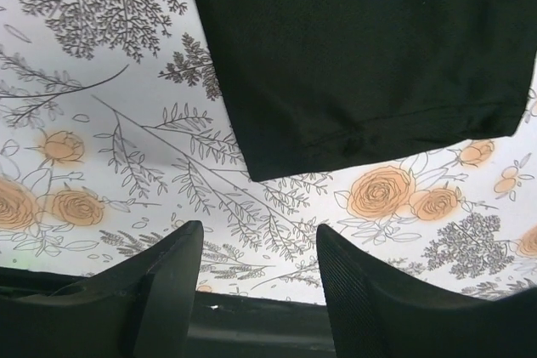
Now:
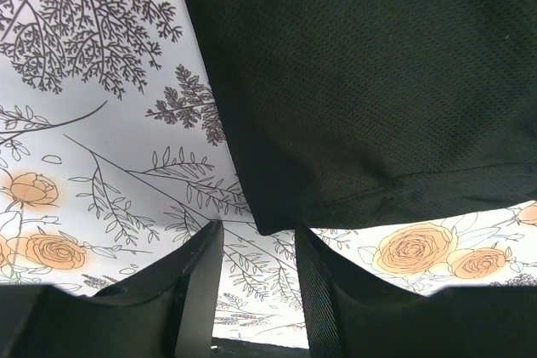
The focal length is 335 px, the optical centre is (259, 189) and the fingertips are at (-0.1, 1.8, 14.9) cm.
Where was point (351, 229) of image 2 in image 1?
[326, 172]
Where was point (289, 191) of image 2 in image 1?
[274, 139]
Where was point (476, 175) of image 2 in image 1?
[419, 118]
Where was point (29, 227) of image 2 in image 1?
[57, 184]
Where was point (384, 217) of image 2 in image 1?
[351, 158]
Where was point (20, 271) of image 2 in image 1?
[46, 230]
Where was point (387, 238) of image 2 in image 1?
[357, 182]
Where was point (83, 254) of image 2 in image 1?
[102, 209]
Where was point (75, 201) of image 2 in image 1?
[97, 157]
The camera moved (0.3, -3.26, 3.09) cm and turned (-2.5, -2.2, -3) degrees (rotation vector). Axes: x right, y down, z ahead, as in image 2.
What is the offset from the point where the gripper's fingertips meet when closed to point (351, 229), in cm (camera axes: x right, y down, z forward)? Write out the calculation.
Match in image 1: (326, 172)
Lens distortion: small
Corrected for the turn = (326, 172) rotated by (2.5, 2.2, 3) degrees = (341, 161)
Shift in y = 161 − 229 = -68 px
Pixels from centre = 161 − 189 = -28 px
Depth = (focal length × move down − pixels from centre × move ahead) ÷ shift = (335 × (-3.26) − (-28) × 3.09) ÷ (-68) = (-1092.1 − (-86.52)) ÷ (-68) = -1005.58 ÷ (-68) = 14.8 cm
Right of the camera = (x − centre x) × depth ÷ focal length = (351 − 259) × 14.8 ÷ 335 = 4.1 cm
Down from the camera = (y − centre y) × depth ÷ focal length = (229 − 189) × 14.8 ÷ 335 = 1.8 cm
Offset = (right, down, depth) − fingertips = (4.1, 1.8, 14.8) − (-0.1, 1.8, 14.9) = (4.2, 0.0, -0.1) cm
Between the fingers? maybe
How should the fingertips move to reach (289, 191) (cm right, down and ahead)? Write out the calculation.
Match in image 1: (274, 139)
Lens distortion: small
Corrected for the turn = (274, 139) rotated by (2.5, 2.2, 3) degrees = (290, 125)
Shift in y = 125 − 191 = -66 px
Pixels from centre = 125 − 189 = -64 px
Depth = (focal length × move down − pixels from centre × move ahead) ÷ shift = (335 × (-3.26) − (-64) × 3.09) ÷ (-66) = (-1092.1 − (-197.76)) ÷ (-66) = -894.34 ÷ (-66) = 13.6 cm
Right of the camera = (x − centre x) × depth ÷ focal length = (289 − 259) × 13.6 ÷ 335 = 1.2 cm
Down from the camera = (y − centre y) × depth ÷ focal length = (191 − 189) × 13.6 ÷ 335 = 0.1 cm
Offset = (right, down, depth) − fingertips = (1.2, 0.1, 13.6) − (-0.1, 1.8, 14.9) = (1.3, -1.7, -1.3) cm
Between the fingers? no
